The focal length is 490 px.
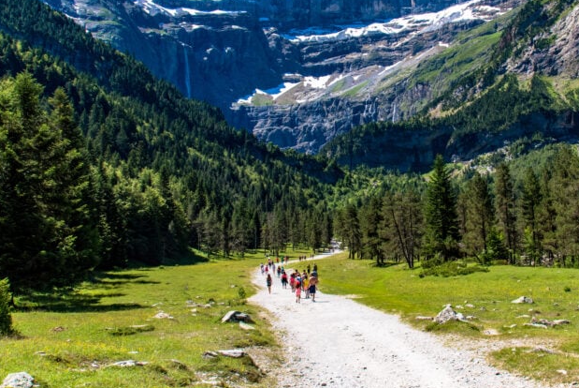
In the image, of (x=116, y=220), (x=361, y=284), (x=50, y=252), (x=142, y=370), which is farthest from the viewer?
(x=116, y=220)

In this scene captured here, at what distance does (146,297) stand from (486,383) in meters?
34.2

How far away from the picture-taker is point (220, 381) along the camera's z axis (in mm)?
16404

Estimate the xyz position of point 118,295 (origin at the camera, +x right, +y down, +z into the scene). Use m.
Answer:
(-14.70, 8.78, 46.29)

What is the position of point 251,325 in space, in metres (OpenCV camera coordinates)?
(-2.02, 7.49, 29.37)

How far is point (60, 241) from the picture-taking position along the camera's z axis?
132ft

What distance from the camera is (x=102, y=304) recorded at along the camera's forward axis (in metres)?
39.0

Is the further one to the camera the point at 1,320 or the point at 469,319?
the point at 469,319

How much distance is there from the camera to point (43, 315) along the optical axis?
30.8 meters

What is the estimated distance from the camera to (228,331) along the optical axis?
85.5 ft

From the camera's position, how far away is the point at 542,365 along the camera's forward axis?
16.3 m

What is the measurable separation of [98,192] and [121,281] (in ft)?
56.5

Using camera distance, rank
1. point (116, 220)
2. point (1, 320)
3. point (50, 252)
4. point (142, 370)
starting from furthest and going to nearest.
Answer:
point (116, 220), point (50, 252), point (1, 320), point (142, 370)

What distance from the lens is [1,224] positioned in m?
35.5

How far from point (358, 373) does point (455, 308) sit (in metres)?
14.6

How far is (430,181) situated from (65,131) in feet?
168

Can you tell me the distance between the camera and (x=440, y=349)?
21.3 m

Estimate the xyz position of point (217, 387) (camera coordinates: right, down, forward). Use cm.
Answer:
(-203, 571, 1549)

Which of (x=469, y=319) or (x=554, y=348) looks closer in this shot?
(x=554, y=348)

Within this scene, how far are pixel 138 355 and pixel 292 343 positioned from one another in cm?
906

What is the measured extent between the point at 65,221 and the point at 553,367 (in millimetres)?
40867

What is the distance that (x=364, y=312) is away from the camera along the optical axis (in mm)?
35134
